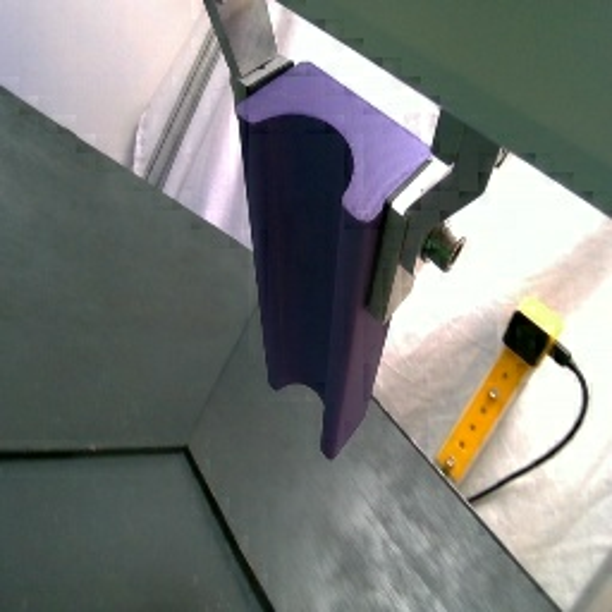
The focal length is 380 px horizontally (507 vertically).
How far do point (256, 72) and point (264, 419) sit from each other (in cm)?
33.6

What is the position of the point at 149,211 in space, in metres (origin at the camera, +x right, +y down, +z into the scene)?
(-0.157, -0.076, 0.392)

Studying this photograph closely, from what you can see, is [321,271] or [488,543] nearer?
[321,271]

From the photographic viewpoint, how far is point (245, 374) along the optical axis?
1.514 ft

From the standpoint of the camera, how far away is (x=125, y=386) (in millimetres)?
352

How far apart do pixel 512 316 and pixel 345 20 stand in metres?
0.407

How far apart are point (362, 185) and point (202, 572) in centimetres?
30.1

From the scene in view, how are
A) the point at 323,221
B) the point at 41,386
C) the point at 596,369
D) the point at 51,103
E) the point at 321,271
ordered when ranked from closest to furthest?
the point at 323,221 → the point at 321,271 → the point at 41,386 → the point at 596,369 → the point at 51,103

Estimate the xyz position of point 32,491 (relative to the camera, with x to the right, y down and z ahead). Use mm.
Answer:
(-194, 100, 269)

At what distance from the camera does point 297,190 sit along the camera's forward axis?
0.485 feet

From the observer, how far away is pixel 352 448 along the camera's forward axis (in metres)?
0.412

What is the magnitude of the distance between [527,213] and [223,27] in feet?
1.675

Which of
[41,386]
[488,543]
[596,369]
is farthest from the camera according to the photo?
[596,369]

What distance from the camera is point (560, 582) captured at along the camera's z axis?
16.22 inches

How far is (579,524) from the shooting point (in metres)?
0.412

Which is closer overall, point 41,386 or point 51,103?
point 41,386

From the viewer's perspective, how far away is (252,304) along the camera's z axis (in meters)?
0.523

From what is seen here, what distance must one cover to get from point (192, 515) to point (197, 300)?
17.6cm

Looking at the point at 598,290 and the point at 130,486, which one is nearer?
the point at 130,486

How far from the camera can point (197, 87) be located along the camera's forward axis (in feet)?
2.763

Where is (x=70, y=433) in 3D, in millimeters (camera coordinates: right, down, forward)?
(-189, 78, 306)

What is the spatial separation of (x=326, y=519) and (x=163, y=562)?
153 millimetres

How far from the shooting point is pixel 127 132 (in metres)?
0.838
